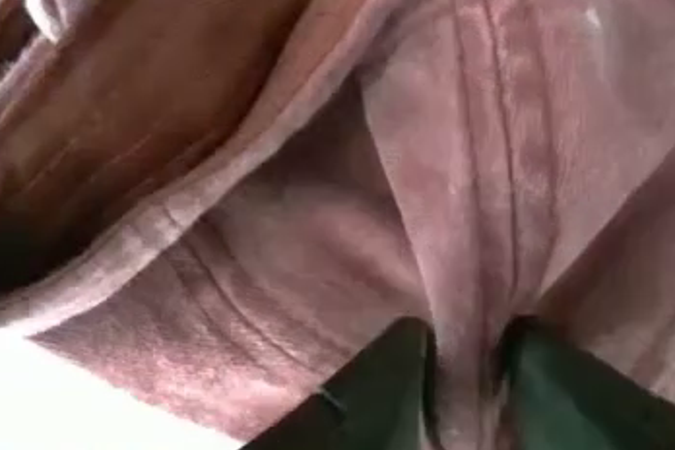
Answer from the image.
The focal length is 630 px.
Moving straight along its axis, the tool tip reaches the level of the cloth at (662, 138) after 0.4 inches.
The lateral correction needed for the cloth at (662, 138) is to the right.
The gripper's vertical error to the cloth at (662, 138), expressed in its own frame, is 1.4 inches up.
